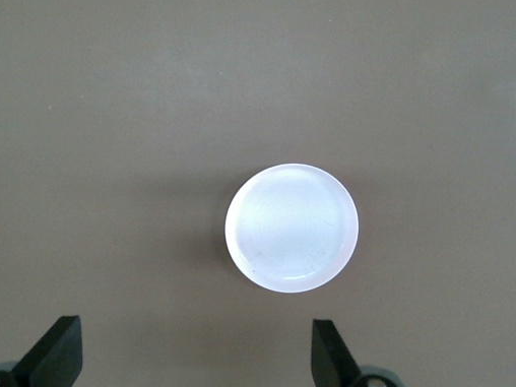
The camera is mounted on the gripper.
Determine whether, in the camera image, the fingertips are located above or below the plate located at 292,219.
below

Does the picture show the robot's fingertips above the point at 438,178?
no

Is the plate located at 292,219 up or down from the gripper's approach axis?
down

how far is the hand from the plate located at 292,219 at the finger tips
413 millimeters

